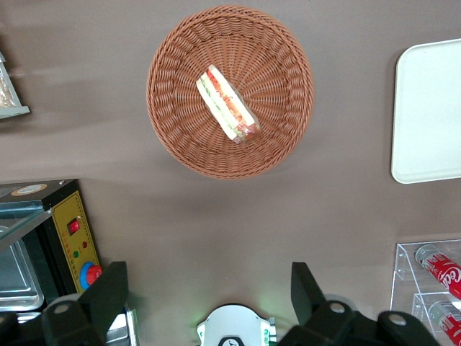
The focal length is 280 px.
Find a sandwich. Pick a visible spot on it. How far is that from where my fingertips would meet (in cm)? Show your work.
Where the fingertips would meet: at (211, 266), depth: about 16.3 cm
Sandwich: at (227, 104), depth: about 44.7 cm
Forward = object depth - fingertip depth = 44.7 - 16.3 = 28.4 cm
Right of the fingertips: about 0.4 cm
Down from the fingertips: about -16.7 cm
Total distance = sqrt(forward^2 + right^2 + down^2) = sqrt(28.4^2 + 0.4^2 + (-16.7)^2) = 32.9 cm
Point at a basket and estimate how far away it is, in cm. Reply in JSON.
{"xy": [173, 137], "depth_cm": 53.0}
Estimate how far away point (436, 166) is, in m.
0.572
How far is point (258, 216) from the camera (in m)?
0.621
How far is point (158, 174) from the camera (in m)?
0.595
